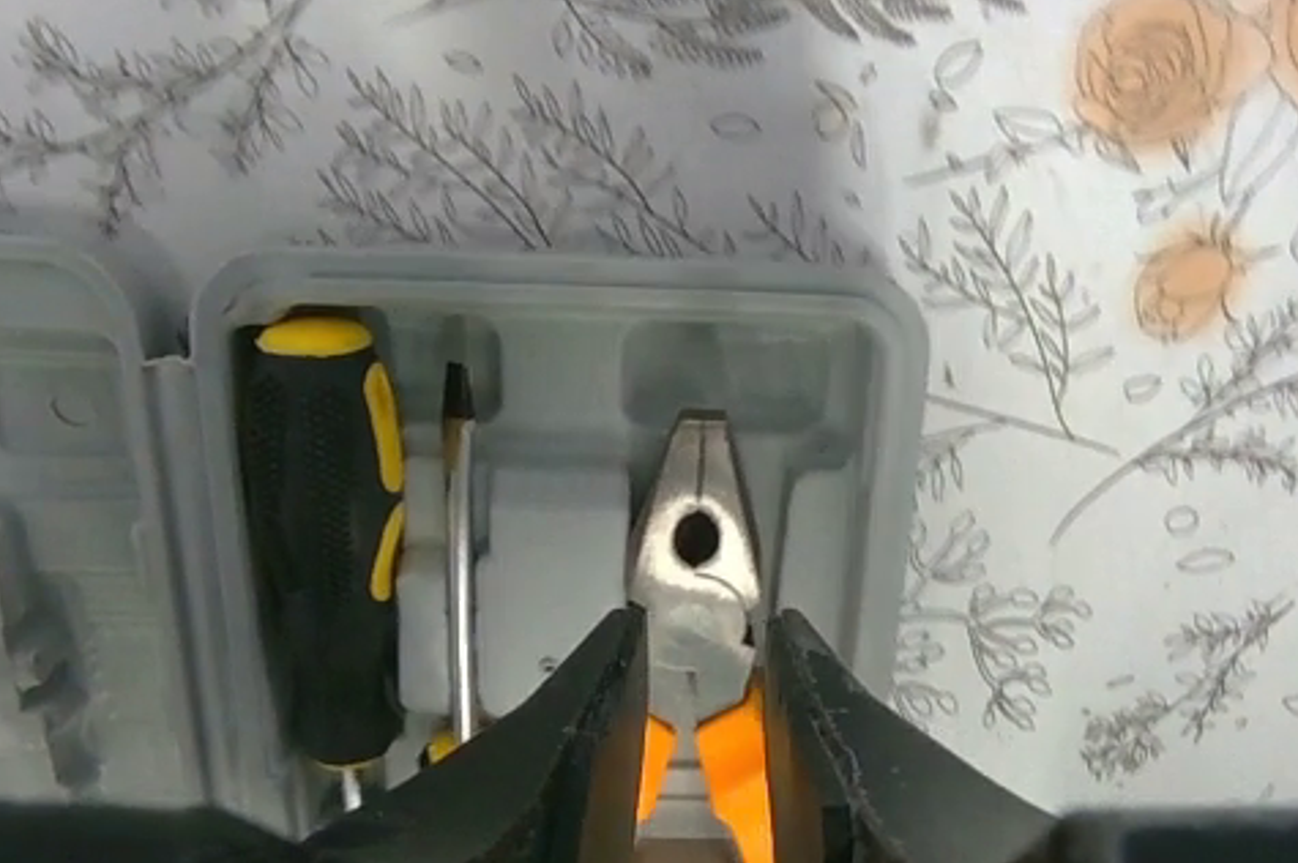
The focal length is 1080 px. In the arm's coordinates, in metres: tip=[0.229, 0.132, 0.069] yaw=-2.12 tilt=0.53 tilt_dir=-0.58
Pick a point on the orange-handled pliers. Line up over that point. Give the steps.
Orange-handled pliers: at (700, 561)
Going straight down, the gripper lands at: (701, 505)
Offset right in the image ≈ 0.000 m
Offset up in the image ≈ -0.011 m
Image right, in the arm's axes = (cos(yaw), sin(yaw)) = (cos(-2.12), sin(-2.12)) = (-0.522, -0.853)
Image up, in the arm's axes = (-sin(yaw), cos(yaw)) = (0.853, -0.522)
Move = offset right * image right + offset up * image up = 0.000 * (-0.522, -0.853) + (-0.011) * (0.853, -0.522) = (-0.009, 0.006) m
Target = tip + move = (0.229, 0.132) + (-0.009, 0.006) = (0.220, 0.138) m
Distance to move = sqrt((-0.009)^2 + 0.006^2) = 0.011 m
Lined up before moving (within 0.02 m)? 0.011 < 0.02, so yes
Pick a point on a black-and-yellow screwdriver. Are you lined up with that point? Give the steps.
Black-and-yellow screwdriver: at (315, 531)
Going straight down, the gripper lands at: (701, 505)
Offset right in the image ≈ -0.068 m
Offset up in the image ≈ 0.000 m
Image right, in the arm's axes = (cos(yaw), sin(yaw)) = (cos(-2.12), sin(-2.12)) = (-0.522, -0.853)
Image up, in the arm's axes = (-sin(yaw), cos(yaw)) = (0.853, -0.522)
Move = offset right * image right + offset up * image up = -0.068 * (-0.522, -0.853) + 0.000 * (0.853, -0.522) = (0.035, 0.058) m
Target = tip + move = (0.229, 0.132) + (0.035, 0.058) = (0.264, 0.190) m
Distance to move = sqrt(0.035^2 + 0.058^2) = 0.068 m
Lined up (within 0.02 m)? 0.068 >= 0.02, so no
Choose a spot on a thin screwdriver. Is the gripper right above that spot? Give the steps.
Thin screwdriver: at (460, 547)
Going straight down, the gripper lands at: (701, 505)
Offset right in the image ≈ -0.044 m
Offset up in the image ≈ -0.005 m
Image right, in the arm's axes = (cos(yaw), sin(yaw)) = (cos(-2.12), sin(-2.12)) = (-0.522, -0.853)
Image up, in the arm's axes = (-sin(yaw), cos(yaw)) = (0.853, -0.522)
Move = offset right * image right + offset up * image up = -0.044 * (-0.522, -0.853) + (-0.005) * (0.853, -0.522) = (0.019, 0.040) m
Target = tip + move = (0.229, 0.132) + (0.019, 0.040) = (0.248, 0.172) m
Distance to move = sqrt(0.019^2 + 0.040^2) = 0.044 m
Lined up (within 0.02 m)? 0.044 >= 0.02, so no
